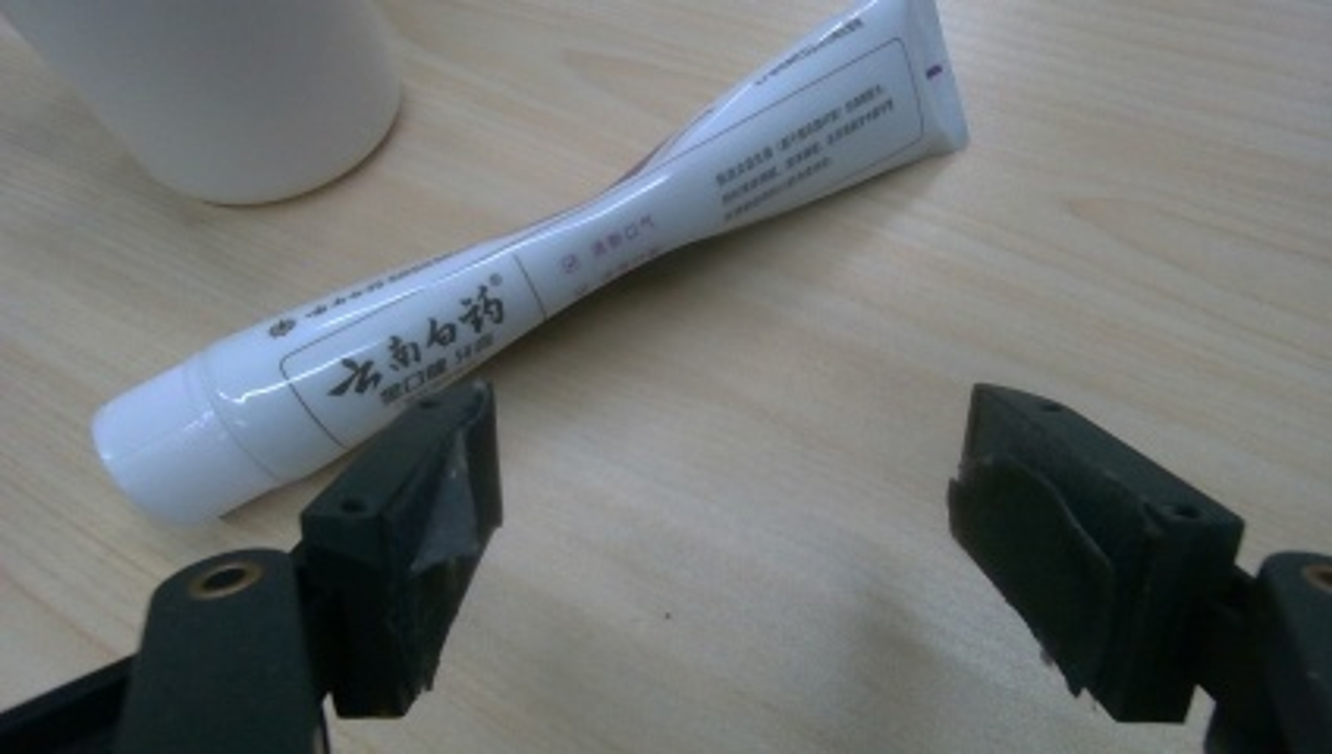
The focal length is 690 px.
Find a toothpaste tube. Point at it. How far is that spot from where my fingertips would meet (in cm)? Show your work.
Where the fingertips would meet: at (718, 416), depth ≈ 11.2 cm
Toothpaste tube: at (519, 284), depth ≈ 12.7 cm
Forward = object depth − fingertip depth = 12.7 − 11.2 = 1.5 cm
Right of the fingertips ≈ -3.6 cm
Down from the fingertips ≈ -2.4 cm
Straight-line distance = √(forward² + right² + down²) = √(1.5² + (-3.6)² + (-2.4)²) = 4.6 cm
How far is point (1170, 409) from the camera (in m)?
0.140
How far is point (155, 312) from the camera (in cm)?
16.0
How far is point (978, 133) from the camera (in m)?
0.184
